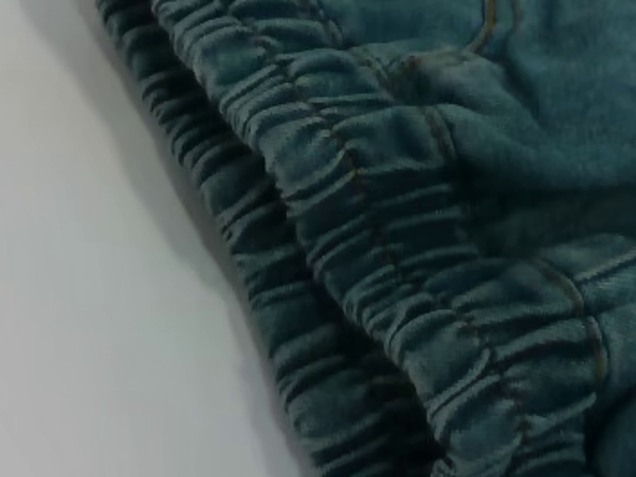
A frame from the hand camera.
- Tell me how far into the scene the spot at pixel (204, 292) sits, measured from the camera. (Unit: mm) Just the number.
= 255
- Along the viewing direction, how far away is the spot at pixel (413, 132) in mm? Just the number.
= 259
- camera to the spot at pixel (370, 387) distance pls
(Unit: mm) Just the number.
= 243
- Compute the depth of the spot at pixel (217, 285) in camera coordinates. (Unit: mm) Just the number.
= 257
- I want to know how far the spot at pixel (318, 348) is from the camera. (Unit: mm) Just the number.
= 247
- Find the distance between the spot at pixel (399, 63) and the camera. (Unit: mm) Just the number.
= 281
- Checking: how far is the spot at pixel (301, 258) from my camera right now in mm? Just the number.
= 255
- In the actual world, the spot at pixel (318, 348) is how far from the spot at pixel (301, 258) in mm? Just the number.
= 22
